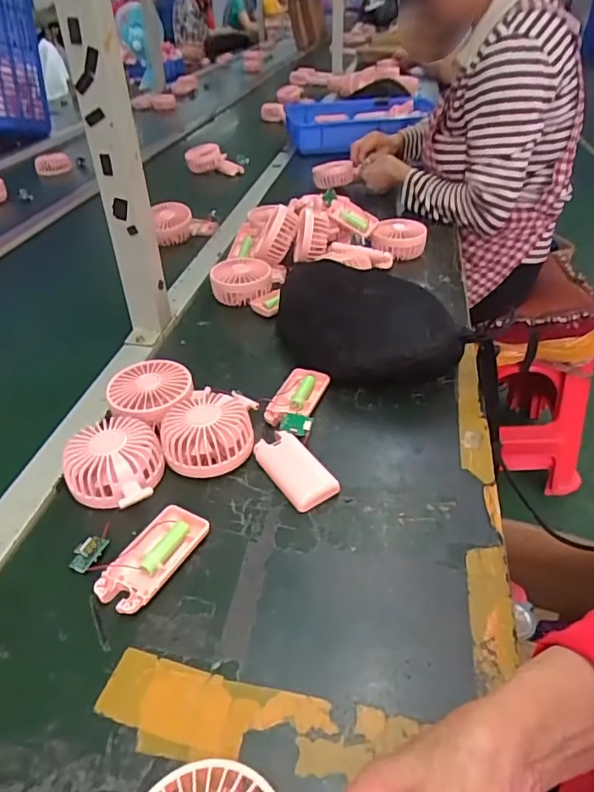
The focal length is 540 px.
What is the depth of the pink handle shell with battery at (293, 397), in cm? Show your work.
Endpoints: (316, 371), (274, 427)
Real size ~ 7.6 cm
Size in the image = sqrt((316 - 274)**2 + (427 - 371)**2) = 70 px
Distance = focal length * real size / size in the image = 540 * 7.6 / 70 = 58.6 cm
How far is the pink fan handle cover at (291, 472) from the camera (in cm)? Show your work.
Endpoints: (261, 439), (318, 506)
Real size ~ 8.2 cm
Size in the image = sqrt((318 - 261)**2 + (506 - 439)**2) = 88 px
Distance = focal length * real size / size in the image = 540 * 8.2 / 88 = 50.3 cm
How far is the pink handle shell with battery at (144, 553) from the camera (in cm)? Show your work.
Endpoints: (186, 510), (105, 603)
Real size ~ 10.0 cm
Size in the image = sqrt((186 - 105)**2 + (603 - 510)**2) = 123 px
Distance = focal length * real size / size in the image = 540 * 10.0 / 123 = 43.9 cm
